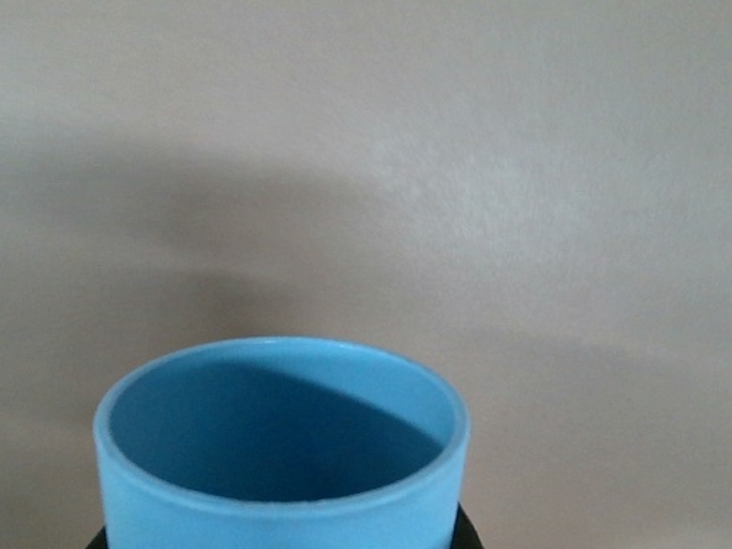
What depth does the camera see the surface at (18, 508) at?
11 inches
Range to the surface at (581, 71)?
10 inches
how far away is the surface at (637, 420) from the surface at (299, 287)
7 inches
nearer the camera? the surface at (539, 180) or the surface at (211, 472)
the surface at (211, 472)
Give me the depth of the surface at (561, 412).
11 inches
depth of the surface at (637, 420)
11 inches
